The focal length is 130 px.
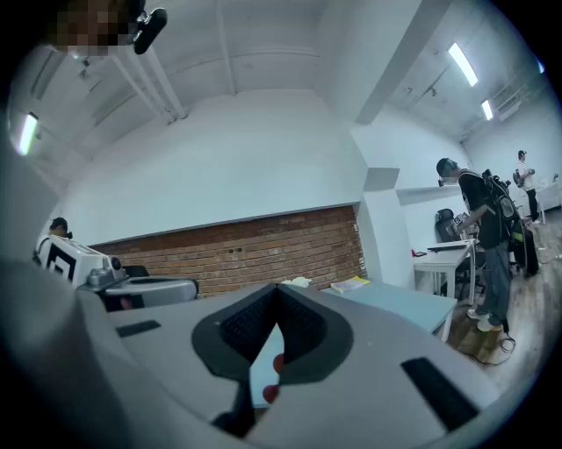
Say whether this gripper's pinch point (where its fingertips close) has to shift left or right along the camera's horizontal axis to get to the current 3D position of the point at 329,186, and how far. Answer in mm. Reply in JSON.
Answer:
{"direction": "right", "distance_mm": 425}

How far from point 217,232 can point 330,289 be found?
104.0 cm

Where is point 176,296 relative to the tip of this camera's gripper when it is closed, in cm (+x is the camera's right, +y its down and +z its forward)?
(-10.4, 3.0, 0.2)

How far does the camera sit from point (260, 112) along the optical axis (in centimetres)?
119.3

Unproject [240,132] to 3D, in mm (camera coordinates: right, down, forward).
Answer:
(-377, -842, 1117)

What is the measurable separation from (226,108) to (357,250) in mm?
2052

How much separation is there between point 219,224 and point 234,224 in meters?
0.14

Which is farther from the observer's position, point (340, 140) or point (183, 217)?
point (340, 140)

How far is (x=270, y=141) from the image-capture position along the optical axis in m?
1.11

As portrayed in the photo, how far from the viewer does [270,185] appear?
1.02m

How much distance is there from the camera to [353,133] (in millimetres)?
940

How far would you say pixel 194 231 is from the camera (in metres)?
1.05

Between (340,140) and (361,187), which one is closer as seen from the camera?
(361,187)

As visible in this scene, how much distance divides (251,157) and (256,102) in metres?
0.86

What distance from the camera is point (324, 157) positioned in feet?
3.62

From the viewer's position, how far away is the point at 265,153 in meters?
1.08

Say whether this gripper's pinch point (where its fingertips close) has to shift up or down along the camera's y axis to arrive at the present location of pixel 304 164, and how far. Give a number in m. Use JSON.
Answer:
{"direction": "up", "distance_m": 0.529}

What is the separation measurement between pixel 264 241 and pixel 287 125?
1142 millimetres

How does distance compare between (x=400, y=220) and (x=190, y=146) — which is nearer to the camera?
(x=400, y=220)

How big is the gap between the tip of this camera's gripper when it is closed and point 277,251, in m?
0.97

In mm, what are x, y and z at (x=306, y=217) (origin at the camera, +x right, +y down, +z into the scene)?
(237, -18, 1124)

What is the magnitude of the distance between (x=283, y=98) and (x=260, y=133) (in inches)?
27.72

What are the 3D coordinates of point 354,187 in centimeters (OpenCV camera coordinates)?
(65.6, -28.8, 105.5)

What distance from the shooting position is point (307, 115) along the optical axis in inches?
48.00

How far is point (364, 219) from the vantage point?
40.35 inches
